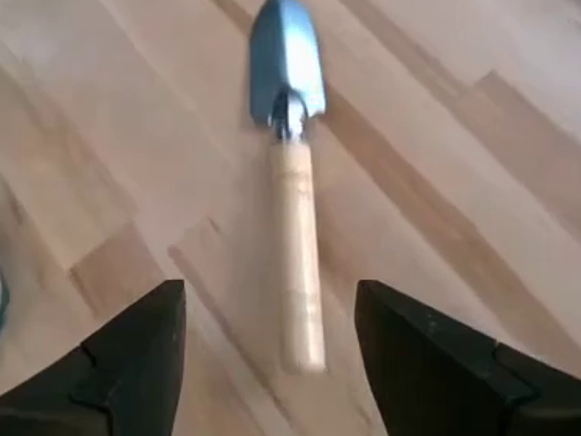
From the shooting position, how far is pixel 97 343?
0.071m

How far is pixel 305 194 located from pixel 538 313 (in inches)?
4.03

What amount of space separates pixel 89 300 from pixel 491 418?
195 millimetres

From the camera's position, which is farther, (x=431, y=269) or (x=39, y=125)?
(x=39, y=125)

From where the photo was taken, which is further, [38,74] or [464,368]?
[38,74]

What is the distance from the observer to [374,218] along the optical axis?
22.1cm

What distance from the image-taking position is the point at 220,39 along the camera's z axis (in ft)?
0.792

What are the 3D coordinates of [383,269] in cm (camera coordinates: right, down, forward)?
(3.8, 2.1, 21.7)

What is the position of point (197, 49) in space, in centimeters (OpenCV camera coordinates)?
(-4.6, -8.2, 24.1)

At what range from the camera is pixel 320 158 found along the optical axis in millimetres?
227

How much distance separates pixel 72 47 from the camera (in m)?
0.246

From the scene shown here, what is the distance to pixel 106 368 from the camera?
0.064 m

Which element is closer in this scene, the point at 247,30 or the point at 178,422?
the point at 178,422

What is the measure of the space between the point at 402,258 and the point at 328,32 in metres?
0.110

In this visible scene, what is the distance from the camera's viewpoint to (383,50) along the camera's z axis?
0.771 ft

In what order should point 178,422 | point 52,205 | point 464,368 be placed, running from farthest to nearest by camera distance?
1. point 52,205
2. point 178,422
3. point 464,368

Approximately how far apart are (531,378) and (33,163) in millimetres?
235

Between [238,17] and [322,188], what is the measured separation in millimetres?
95

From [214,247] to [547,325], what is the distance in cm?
13.7

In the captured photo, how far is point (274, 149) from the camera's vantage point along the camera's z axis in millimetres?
217

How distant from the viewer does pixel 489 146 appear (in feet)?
0.735

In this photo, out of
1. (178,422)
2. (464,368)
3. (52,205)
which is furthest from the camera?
(52,205)

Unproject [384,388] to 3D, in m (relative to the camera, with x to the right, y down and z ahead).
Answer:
(0.017, 0.031, 0.093)
